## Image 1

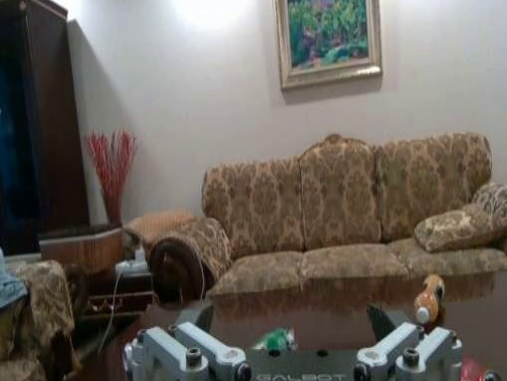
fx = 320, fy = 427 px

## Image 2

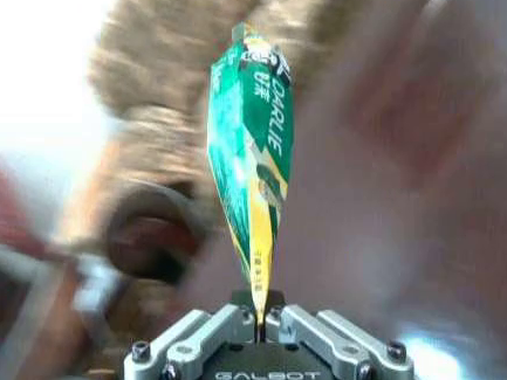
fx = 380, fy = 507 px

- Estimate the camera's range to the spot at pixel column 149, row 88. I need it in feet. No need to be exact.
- Roughly 6 feet
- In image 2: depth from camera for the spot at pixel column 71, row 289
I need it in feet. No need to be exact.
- Roughly 6 feet
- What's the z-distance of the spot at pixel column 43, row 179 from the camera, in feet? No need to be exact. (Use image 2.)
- Roughly 7 feet
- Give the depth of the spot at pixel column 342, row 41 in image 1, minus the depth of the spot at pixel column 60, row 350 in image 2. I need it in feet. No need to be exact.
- 3 feet
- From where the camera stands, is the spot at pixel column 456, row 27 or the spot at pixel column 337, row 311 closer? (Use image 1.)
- The spot at pixel column 337, row 311
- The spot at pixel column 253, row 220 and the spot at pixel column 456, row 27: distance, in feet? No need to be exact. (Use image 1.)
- Roughly 6 feet
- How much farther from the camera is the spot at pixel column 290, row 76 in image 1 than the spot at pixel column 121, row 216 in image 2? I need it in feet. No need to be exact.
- 4 feet
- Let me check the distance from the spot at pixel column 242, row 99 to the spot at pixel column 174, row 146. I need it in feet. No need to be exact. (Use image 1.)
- Roughly 2 feet
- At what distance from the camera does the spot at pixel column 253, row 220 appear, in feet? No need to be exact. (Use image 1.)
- Roughly 8 feet
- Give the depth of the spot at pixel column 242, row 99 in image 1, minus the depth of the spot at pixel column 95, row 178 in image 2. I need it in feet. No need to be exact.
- 3 feet
